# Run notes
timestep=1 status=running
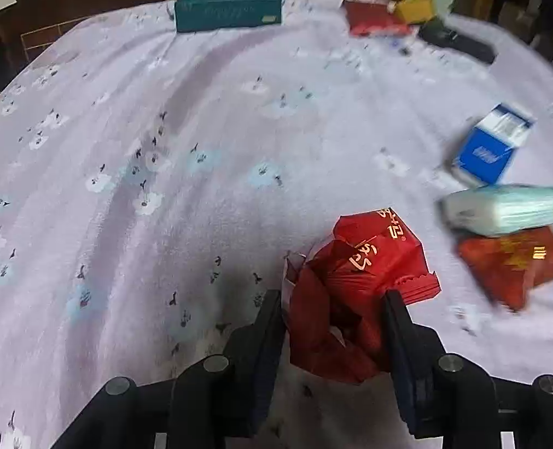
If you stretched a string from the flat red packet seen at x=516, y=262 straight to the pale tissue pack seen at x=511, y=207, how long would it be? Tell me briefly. Around 29 mm.
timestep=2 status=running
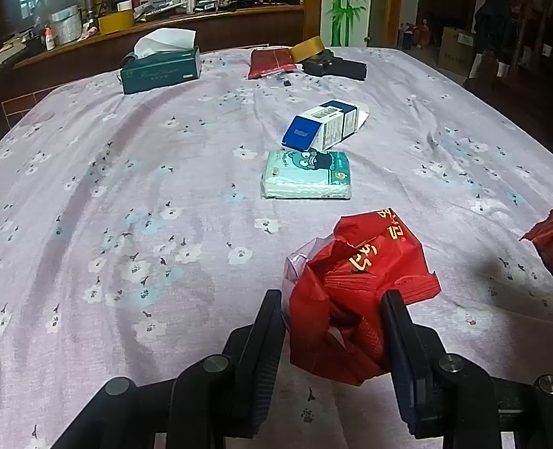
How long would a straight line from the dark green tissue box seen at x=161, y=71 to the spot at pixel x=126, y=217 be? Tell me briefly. Straight line: 364 mm.
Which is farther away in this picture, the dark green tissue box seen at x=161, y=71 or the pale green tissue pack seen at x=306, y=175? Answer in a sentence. That would be the dark green tissue box.
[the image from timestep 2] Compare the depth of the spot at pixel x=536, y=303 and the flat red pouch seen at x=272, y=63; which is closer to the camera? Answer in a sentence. The closer one is the spot at pixel x=536, y=303.
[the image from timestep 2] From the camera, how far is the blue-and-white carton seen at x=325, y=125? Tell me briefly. Roughly 326 mm.
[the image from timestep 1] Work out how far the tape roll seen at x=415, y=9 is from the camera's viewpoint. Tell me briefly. Around 407 mm.
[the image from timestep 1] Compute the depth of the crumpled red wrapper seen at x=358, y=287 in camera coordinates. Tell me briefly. Maybe 111 mm.
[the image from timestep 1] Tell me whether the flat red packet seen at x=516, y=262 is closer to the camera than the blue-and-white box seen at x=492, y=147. Yes
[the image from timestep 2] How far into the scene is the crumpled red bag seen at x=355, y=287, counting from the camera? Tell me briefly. 112 mm, roughly.
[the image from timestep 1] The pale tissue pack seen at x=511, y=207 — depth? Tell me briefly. Roughly 141 mm from the viewpoint.
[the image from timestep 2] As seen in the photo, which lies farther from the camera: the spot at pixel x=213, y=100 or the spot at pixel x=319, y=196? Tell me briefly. Probably the spot at pixel x=213, y=100.
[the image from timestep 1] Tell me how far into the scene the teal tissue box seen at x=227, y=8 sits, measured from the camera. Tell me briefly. Roughly 370 mm from the viewpoint.
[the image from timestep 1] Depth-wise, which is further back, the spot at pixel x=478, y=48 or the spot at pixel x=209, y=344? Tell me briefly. Farther: the spot at pixel x=478, y=48
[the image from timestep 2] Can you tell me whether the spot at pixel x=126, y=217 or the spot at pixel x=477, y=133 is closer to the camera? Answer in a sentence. Pretty sure it's the spot at pixel x=126, y=217.
